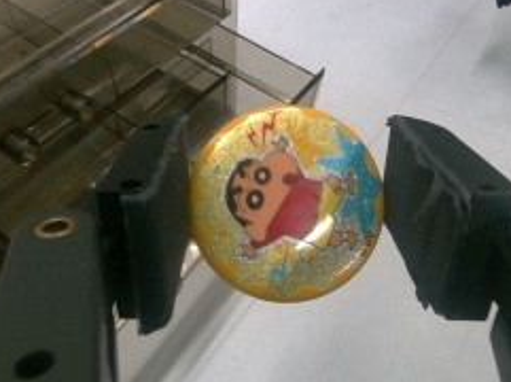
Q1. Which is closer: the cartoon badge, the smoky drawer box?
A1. the cartoon badge

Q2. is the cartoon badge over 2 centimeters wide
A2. yes

